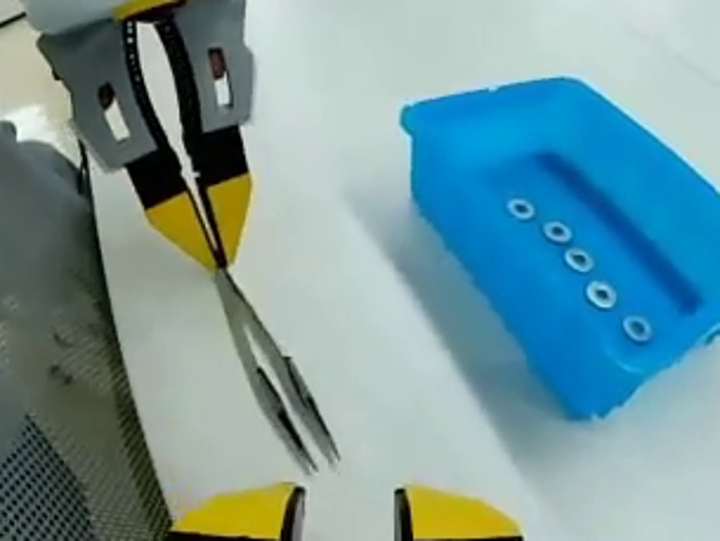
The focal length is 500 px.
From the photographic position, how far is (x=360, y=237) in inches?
9.92

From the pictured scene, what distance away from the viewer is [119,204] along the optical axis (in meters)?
0.275

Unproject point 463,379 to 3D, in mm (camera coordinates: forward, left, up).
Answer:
(198, -42, -45)

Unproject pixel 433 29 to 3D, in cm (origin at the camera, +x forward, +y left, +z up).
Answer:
(43.8, -7.2, 23.1)

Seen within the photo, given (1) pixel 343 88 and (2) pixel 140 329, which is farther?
(1) pixel 343 88

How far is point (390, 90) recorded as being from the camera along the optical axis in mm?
354

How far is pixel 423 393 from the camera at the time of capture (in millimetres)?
194

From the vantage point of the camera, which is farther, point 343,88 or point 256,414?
point 343,88

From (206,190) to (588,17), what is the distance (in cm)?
51.0

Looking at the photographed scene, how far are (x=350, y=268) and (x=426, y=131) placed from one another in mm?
74

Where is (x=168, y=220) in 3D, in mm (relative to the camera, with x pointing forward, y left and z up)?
(204, 82, 21)

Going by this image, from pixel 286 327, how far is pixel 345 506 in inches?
3.29

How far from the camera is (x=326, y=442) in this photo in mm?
181

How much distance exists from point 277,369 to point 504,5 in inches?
19.41

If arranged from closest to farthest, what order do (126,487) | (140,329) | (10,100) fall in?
(126,487) < (140,329) < (10,100)

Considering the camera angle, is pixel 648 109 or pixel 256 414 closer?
pixel 256 414

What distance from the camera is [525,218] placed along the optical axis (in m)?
0.252

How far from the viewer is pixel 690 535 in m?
0.143

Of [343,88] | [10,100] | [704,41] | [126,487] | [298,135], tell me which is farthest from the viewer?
[10,100]

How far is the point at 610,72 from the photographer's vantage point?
15.28 inches

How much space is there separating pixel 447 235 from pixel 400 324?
54 millimetres

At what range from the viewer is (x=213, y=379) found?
0.199m

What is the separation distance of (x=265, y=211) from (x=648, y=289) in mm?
206
